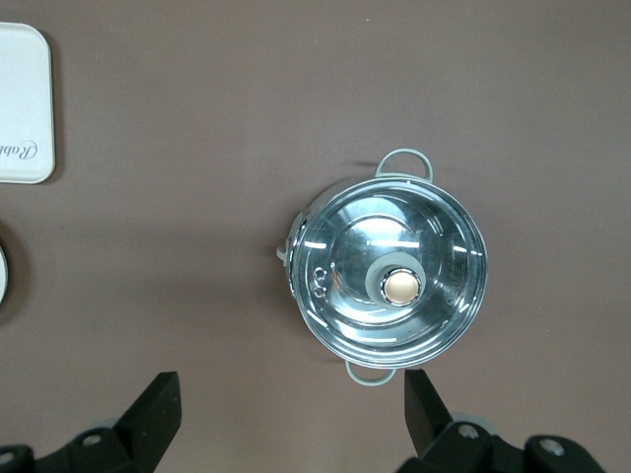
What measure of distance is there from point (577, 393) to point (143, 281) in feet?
2.394

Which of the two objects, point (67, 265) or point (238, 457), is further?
point (238, 457)

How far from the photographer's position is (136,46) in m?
0.541

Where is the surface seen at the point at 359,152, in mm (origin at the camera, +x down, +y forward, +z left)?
(-129, 572, -62)

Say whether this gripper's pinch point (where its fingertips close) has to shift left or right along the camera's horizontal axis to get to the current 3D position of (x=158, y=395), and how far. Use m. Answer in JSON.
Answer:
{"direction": "left", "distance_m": 0.044}

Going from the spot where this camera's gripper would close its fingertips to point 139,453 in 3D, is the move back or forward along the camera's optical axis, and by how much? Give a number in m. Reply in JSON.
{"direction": "back", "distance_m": 0.048}

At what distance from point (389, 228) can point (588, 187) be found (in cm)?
32.3

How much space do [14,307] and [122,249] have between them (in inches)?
7.59

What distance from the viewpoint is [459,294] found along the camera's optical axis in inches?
19.61

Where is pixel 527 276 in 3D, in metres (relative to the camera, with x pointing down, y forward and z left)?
(0.061, 0.604, -0.334)

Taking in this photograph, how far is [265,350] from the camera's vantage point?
605mm

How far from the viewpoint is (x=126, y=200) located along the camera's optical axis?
1.866ft

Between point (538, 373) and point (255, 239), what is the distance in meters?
0.512

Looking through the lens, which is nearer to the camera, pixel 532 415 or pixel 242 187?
pixel 242 187

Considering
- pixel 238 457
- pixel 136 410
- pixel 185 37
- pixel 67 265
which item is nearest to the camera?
pixel 136 410

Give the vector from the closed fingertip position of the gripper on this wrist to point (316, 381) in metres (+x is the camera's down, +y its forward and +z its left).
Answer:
(0.172, 0.450, -0.009)

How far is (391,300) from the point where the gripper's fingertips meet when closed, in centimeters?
26.8

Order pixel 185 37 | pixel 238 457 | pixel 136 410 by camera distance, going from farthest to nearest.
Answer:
pixel 238 457, pixel 185 37, pixel 136 410

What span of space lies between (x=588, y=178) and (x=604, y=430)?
426mm

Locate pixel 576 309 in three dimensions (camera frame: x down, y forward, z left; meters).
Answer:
(0.117, 0.613, -0.419)

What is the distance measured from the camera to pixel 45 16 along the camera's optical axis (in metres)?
0.532

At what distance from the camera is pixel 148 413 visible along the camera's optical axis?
0.121 metres

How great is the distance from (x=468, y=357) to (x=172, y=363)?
18.76 inches

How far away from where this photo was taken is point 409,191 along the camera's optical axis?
46.8cm

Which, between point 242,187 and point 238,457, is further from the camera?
point 238,457

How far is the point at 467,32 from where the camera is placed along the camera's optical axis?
0.554m

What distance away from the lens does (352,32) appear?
549mm
